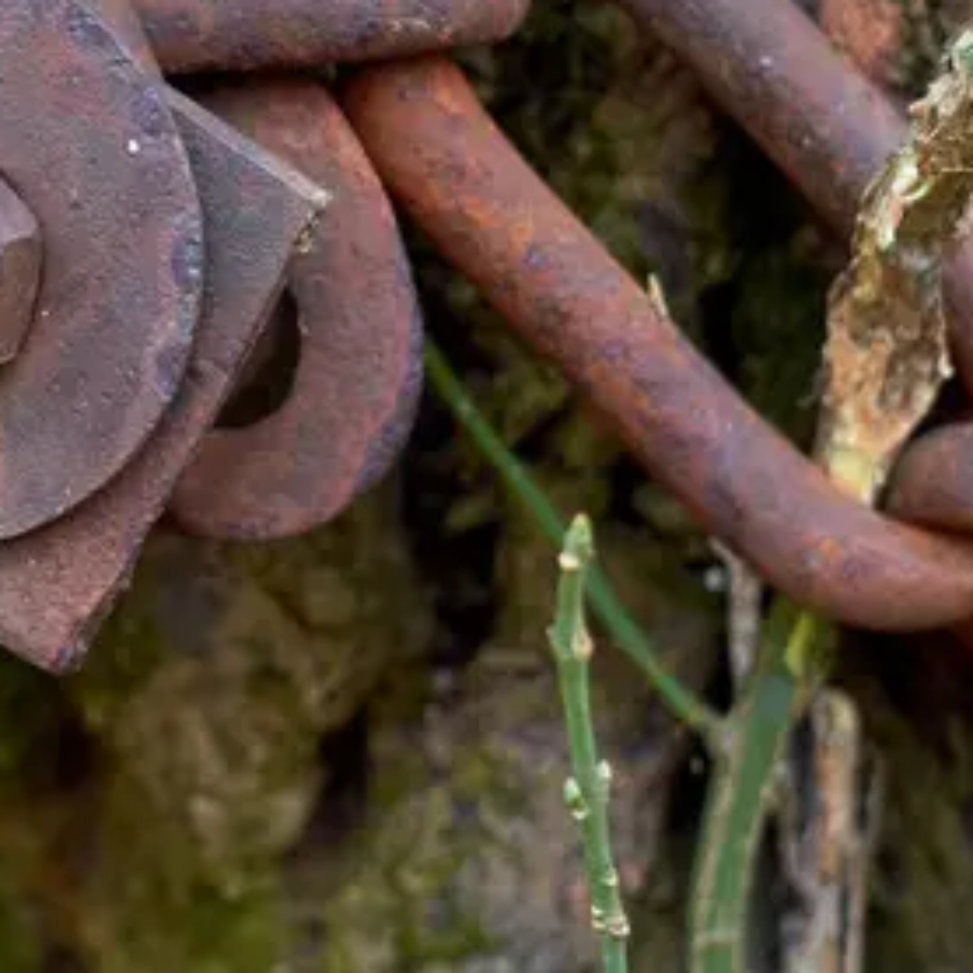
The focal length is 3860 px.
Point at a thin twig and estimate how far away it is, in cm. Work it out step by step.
Position in the image: (554, 533)
Endpoints: (425, 348), (708, 740)
Apparent span = √((708 - 425)² + (740 - 348)²) = 483 px
True span ≈ 4.5 cm
Depth = focal length · true span / apparent span = 3860 · 4.5 / 483 = 36.0 cm
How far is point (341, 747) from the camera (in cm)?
40.1
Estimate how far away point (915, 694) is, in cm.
38.6
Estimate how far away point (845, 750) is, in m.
0.37
